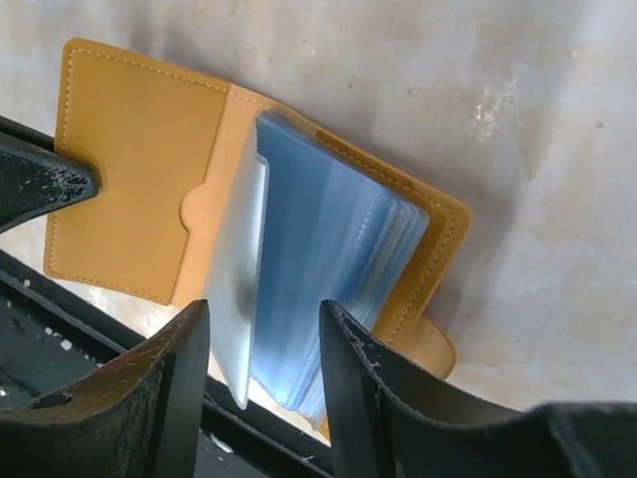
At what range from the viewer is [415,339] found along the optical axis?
162mm

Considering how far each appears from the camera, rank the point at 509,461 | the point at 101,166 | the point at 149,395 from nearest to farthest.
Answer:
the point at 509,461 → the point at 149,395 → the point at 101,166

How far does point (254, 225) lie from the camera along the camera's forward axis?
0.143 metres

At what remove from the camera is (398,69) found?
0.488 ft

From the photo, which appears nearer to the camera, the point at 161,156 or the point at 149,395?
the point at 149,395

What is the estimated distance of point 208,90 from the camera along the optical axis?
0.551 ft

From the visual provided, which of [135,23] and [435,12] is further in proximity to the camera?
[135,23]

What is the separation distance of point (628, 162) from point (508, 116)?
0.106 feet

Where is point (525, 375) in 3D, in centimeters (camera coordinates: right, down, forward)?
(6.6, 4.4, 15.4)

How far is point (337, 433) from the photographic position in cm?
10.8

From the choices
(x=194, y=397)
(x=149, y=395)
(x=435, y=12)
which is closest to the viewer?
(x=149, y=395)

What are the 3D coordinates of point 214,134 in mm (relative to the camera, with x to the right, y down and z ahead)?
(-40, -40, 175)

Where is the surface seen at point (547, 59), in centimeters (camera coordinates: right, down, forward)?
(6.1, -4.8, 13.1)

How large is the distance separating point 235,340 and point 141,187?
0.241ft

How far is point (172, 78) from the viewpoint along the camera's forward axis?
0.164 metres

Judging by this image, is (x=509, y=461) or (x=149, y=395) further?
(x=149, y=395)

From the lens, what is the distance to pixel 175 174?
0.593 ft

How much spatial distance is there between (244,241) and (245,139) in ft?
0.137

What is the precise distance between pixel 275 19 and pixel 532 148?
0.095 meters

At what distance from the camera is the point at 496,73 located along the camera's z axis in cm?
13.7

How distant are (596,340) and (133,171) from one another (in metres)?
0.168

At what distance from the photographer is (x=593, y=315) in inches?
5.57

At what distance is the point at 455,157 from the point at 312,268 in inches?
2.20
